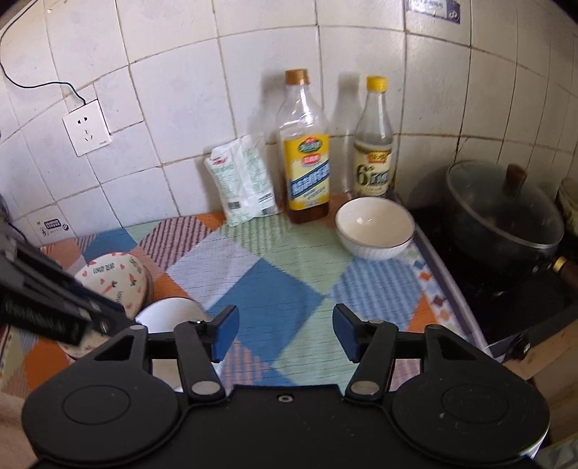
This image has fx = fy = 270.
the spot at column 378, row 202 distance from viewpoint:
0.418 meters
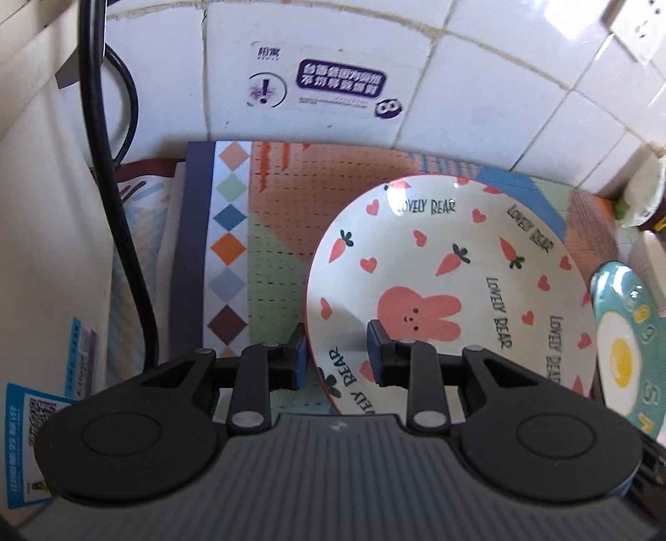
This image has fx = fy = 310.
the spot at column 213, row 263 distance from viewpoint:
0.177 meters
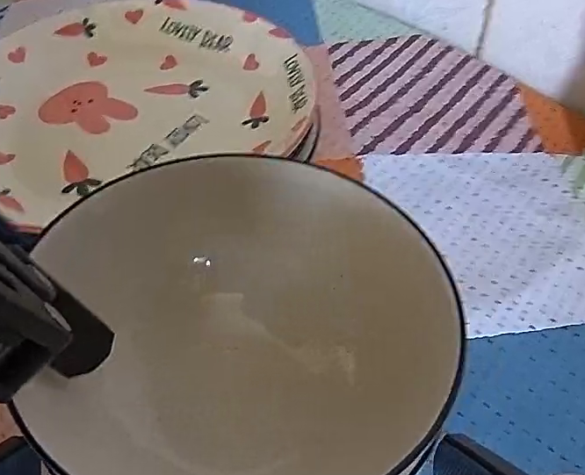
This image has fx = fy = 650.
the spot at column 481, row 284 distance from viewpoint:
0.301 meters
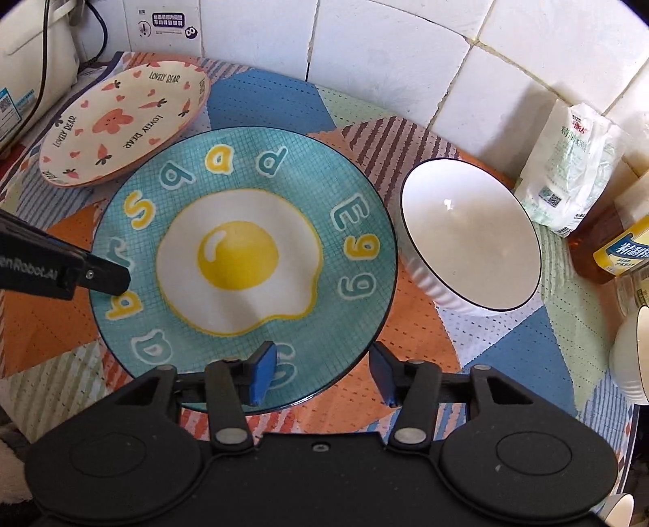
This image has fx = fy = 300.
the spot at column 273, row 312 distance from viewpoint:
0.182 meters
